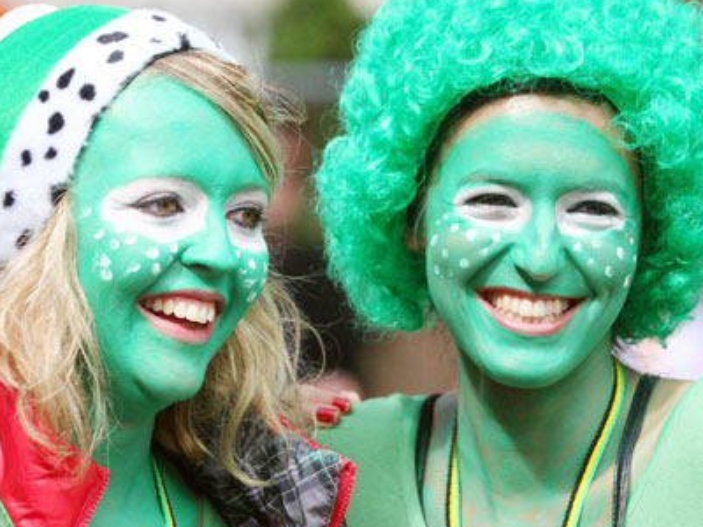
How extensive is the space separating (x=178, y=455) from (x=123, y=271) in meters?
0.78

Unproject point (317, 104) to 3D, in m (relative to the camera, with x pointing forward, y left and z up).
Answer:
(13.73, 0.16, 0.75)

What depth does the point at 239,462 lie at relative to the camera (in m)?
5.17

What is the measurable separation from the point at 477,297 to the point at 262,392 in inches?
17.1

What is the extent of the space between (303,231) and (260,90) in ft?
36.6

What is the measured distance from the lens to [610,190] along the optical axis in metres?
4.99

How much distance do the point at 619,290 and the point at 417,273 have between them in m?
0.74

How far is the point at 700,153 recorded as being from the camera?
17.0ft

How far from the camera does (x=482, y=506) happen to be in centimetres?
532

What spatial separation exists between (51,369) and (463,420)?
50.3 inches

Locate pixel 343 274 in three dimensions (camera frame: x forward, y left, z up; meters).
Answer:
(5.89, 0.02, -0.02)

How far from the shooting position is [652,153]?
5.05 metres

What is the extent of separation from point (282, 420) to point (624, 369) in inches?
25.7

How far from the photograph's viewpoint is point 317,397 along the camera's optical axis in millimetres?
5902

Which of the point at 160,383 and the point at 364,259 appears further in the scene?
the point at 364,259

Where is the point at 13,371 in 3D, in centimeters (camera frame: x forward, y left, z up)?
(454, 53, -17)

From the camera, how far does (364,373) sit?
14.5 m

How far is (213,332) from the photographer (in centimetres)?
474

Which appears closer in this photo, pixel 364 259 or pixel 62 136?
pixel 62 136

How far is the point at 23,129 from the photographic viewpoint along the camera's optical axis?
14.7 ft
